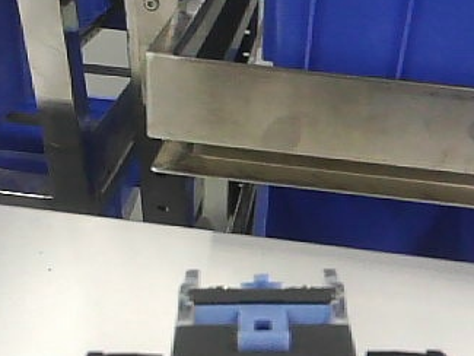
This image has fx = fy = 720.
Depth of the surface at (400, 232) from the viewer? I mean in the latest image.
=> 1.200 meters.
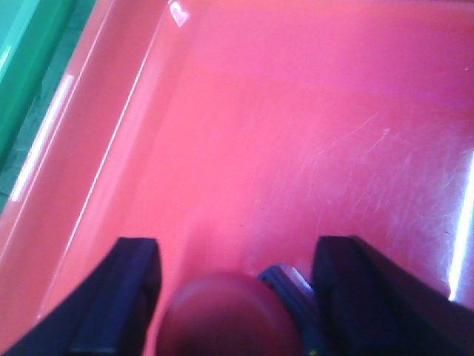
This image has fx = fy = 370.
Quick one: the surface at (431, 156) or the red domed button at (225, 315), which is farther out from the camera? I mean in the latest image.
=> The surface at (431, 156).
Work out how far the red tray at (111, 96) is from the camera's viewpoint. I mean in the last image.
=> 0.207 meters.
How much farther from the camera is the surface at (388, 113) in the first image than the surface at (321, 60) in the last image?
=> 0.342 meters.
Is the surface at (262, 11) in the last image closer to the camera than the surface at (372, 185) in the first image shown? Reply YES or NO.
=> YES.
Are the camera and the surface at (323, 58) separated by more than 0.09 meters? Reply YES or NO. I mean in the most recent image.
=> YES.
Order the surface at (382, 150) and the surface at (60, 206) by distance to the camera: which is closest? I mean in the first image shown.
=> The surface at (382, 150).
